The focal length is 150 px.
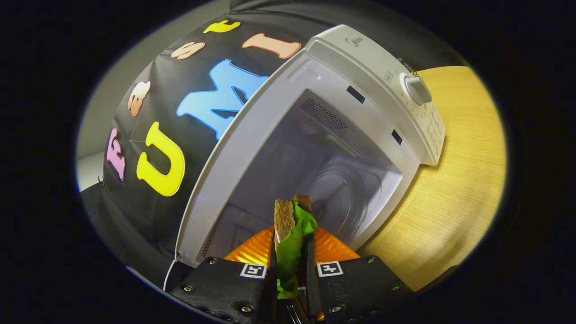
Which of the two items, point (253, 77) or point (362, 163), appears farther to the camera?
point (253, 77)

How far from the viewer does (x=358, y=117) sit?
0.137 meters

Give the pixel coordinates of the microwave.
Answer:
[315,148]

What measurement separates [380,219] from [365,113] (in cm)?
17.4

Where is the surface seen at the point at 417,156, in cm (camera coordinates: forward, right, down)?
(16.4, 19.3, -1.9)

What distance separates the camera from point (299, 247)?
0.095m

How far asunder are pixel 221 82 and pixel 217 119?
0.631 feet

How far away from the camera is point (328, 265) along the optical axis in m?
0.061

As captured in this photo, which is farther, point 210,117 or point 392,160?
point 210,117

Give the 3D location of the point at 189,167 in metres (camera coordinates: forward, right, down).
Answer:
(0.502, -0.422, 0.000)

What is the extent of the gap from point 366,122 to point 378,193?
0.127 m

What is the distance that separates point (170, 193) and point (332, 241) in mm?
710

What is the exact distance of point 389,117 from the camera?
5.49 inches

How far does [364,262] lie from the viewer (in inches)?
2.27

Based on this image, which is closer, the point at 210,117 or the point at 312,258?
the point at 312,258

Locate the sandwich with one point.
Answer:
(290, 234)

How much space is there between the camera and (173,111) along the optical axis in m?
0.447

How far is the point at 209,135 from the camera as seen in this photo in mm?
501

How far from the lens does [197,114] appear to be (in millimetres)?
473
